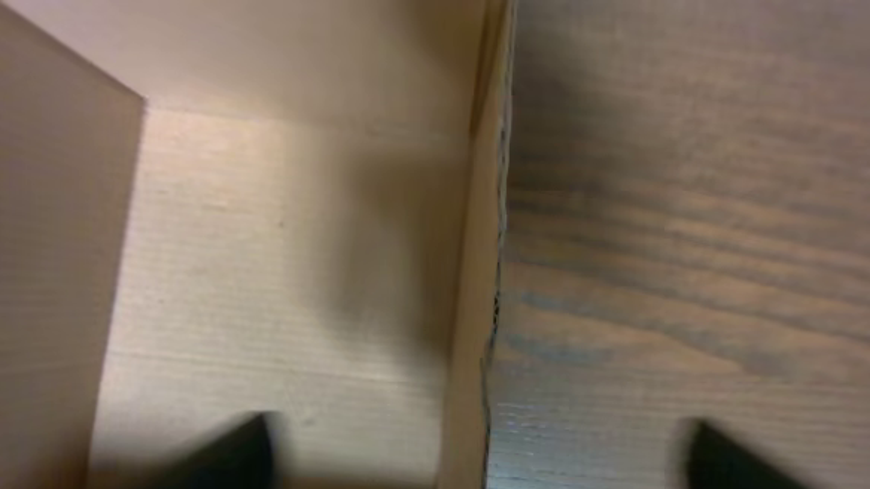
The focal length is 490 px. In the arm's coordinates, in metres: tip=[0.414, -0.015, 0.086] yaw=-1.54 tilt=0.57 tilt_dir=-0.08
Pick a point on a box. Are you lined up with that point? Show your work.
Box: pixel (253, 143)
Going straight down, the gripper lands at: (455, 383)
Offset right in the picture ≈ -0.083 m
Offset up in the picture ≈ 0.093 m
Picture right, in the arm's axes = (cos(yaw), sin(yaw)) = (cos(-1.54), sin(-1.54)) = (0.031, -1.000)
Picture up, in the arm's axes = (-sin(yaw), cos(yaw)) = (1.000, 0.031)
Move = offset right · picture right + offset up · picture up = -0.083 · (0.031, -1.000) + 0.093 · (1.000, 0.031) = (0.090, 0.086) m
New position = tip + move = (0.414, -0.015) + (0.090, 0.086) = (0.504, 0.071) m
Length of the move = √(0.090² + 0.086²) = 0.124 m
Lined up (within 0.02 m)? 0.124 ≥ 0.02, so no
